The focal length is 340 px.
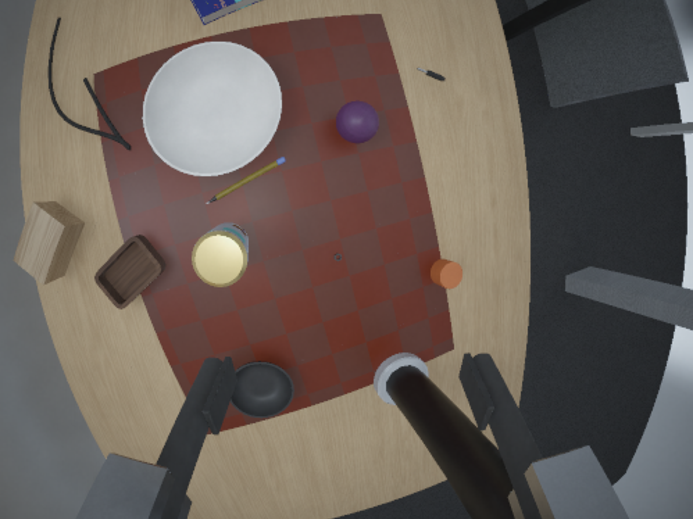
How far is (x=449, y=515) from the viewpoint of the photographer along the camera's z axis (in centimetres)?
191.0

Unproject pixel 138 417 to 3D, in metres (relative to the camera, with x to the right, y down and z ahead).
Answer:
(-0.326, 0.253, 0.419)

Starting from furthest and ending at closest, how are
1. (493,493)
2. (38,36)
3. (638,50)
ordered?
1. (638,50)
2. (38,36)
3. (493,493)

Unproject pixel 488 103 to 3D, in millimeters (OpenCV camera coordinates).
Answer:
(242, -263, 492)

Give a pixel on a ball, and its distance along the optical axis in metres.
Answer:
[357, 122], 0.383 metres

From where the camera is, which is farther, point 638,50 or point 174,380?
point 638,50

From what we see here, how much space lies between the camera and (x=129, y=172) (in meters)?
0.365

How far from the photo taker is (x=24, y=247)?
28.6 centimetres

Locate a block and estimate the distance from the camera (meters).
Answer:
[47,240], 0.297 meters

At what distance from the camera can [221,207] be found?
40.8cm

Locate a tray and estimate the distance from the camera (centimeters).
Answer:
(129,271), 38.3 centimeters

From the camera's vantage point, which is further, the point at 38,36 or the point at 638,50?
the point at 638,50

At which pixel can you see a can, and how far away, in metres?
[221, 254], 0.291 metres

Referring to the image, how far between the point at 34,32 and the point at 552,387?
111.63 inches

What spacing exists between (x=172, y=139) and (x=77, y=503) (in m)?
0.799

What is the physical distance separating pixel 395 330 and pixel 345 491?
35.5 centimetres

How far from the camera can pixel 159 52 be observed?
34.3cm

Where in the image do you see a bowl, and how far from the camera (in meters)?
[211, 108], 0.378 meters

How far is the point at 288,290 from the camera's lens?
45.1 cm

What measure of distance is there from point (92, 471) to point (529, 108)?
231.5 centimetres

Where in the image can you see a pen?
(247,179)

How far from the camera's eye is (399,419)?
0.546 m

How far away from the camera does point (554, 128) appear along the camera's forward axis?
5.165ft
